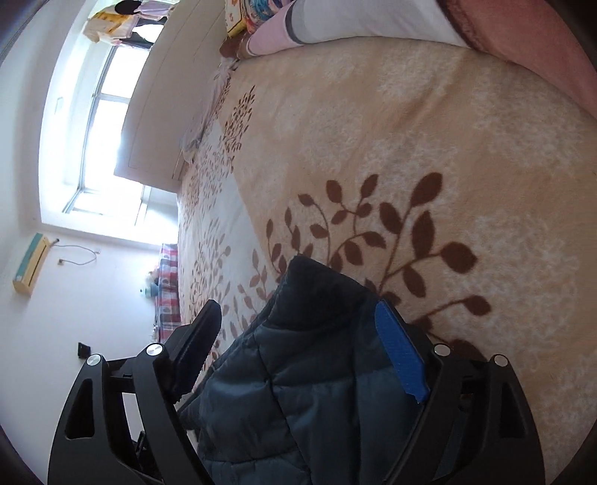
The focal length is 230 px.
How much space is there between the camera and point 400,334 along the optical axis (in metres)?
0.083

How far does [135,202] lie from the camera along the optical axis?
2.883 metres

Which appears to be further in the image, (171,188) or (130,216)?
(130,216)

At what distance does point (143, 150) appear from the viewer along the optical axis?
4.307ft

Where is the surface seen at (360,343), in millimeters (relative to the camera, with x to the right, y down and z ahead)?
(45, 70, 151)

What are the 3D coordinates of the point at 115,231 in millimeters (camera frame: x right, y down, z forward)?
(-2273, -179, 2220)

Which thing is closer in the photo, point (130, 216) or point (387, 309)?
point (387, 309)

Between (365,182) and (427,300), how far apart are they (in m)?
0.116

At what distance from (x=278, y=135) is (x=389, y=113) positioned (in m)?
0.216

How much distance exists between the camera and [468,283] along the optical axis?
11.5 centimetres

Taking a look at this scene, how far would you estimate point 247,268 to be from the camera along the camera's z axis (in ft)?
1.206

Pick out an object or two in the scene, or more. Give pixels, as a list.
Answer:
- jacket (317, 354)

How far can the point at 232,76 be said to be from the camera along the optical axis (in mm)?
925

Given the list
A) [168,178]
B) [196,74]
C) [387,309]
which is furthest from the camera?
[168,178]

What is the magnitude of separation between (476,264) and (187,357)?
0.162 m

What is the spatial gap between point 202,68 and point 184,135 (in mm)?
478

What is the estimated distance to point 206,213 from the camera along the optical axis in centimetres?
66.4

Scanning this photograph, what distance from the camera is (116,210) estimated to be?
247.8 cm
